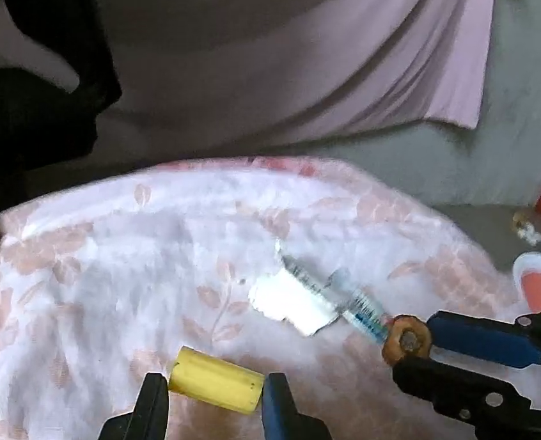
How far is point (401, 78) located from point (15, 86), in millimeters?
1032 mm
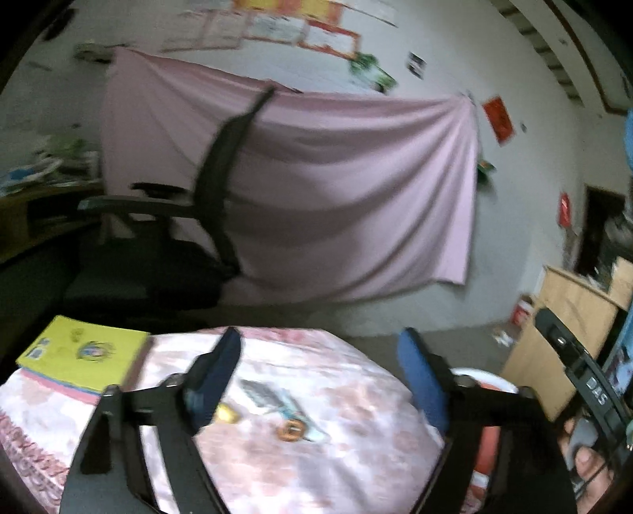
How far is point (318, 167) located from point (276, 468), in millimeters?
986 mm
